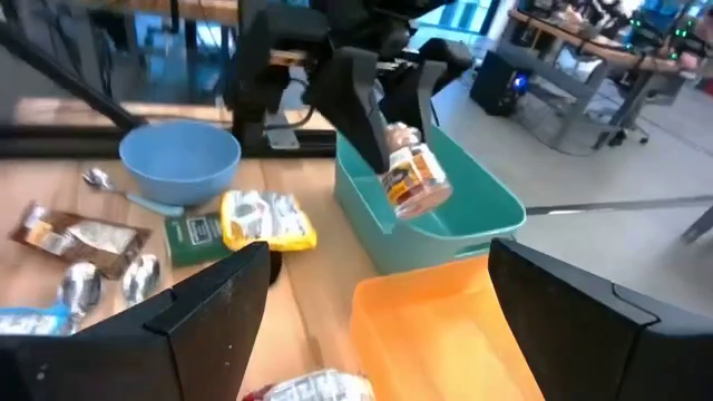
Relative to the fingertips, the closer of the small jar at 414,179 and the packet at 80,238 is the small jar.
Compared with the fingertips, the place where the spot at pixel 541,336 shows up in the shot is lower.
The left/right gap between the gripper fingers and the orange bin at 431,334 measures 8 cm right.
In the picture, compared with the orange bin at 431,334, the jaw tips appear higher.
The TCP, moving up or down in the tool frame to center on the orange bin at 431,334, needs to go 25 cm down.
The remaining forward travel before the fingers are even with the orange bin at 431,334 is 25 cm.
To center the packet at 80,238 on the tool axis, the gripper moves 32 cm left and 13 cm down.
